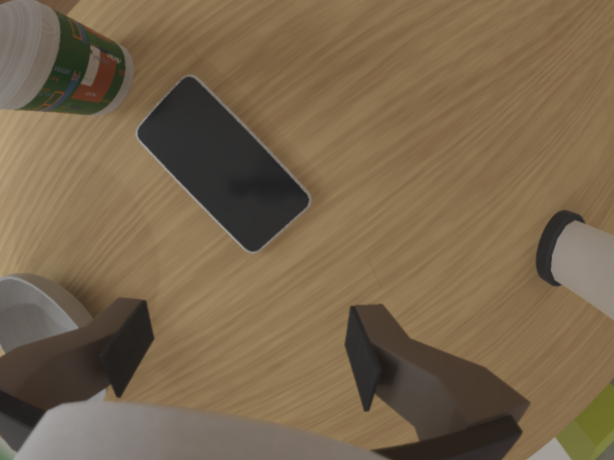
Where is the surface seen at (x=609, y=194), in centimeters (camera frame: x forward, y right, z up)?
(26.7, 43.5, 5.0)

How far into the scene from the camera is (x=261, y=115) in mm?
212

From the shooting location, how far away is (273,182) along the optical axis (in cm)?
21.9

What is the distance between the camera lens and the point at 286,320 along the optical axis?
263mm

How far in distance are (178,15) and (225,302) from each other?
0.25m

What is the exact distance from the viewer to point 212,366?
0.892 feet

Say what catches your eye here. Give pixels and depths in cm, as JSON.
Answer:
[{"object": "bowl", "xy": [32, 312], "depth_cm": 23.1}, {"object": "phone", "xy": [222, 164], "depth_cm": 21.2}, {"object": "bottle", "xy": [30, 59], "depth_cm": 8.2}]

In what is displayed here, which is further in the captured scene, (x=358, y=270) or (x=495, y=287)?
(x=495, y=287)

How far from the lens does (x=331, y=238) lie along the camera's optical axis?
24.4 cm

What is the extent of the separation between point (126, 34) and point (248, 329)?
0.29 meters

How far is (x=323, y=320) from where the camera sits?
0.873 feet

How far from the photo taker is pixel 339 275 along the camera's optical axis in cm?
25.4

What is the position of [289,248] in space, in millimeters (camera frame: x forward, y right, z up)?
(243, -14, -15)

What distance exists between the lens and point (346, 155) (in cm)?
22.7

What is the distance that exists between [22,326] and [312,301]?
1.129 feet

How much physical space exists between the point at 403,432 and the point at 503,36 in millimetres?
488

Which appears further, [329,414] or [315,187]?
[329,414]

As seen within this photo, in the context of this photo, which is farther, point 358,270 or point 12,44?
point 358,270
